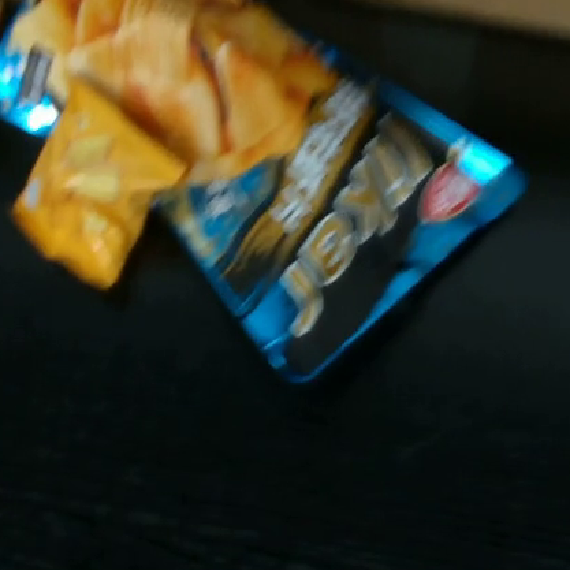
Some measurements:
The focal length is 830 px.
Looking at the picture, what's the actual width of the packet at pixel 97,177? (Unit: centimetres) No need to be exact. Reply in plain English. Side to side, the width of the packet at pixel 97,177 is about 6 centimetres.
